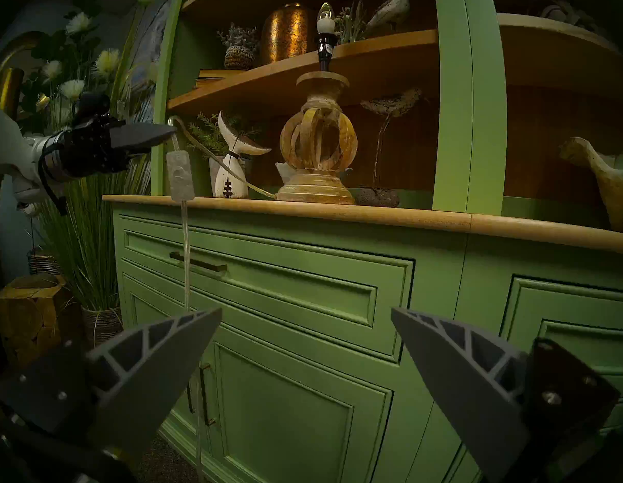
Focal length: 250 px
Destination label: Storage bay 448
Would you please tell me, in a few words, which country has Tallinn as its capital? Estonia
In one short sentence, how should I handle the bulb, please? Hold it gently and avoid squeezing the glass.
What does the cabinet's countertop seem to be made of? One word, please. Wood
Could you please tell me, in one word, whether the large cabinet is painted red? No
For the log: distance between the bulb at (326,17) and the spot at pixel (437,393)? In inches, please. 22.4 inches.
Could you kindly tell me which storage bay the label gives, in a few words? Storage bay 448
